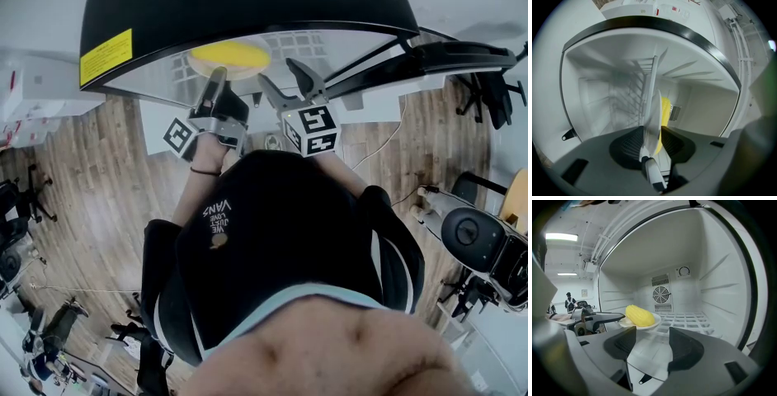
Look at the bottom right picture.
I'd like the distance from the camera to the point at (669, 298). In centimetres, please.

26.8 centimetres

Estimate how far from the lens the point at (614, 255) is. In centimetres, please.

14.5 centimetres

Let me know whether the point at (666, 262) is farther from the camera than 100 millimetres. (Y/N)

Y

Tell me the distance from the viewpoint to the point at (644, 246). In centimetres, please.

13.2 centimetres

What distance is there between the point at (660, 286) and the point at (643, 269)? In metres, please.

0.121 metres

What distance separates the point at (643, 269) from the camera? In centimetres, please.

27.3 centimetres

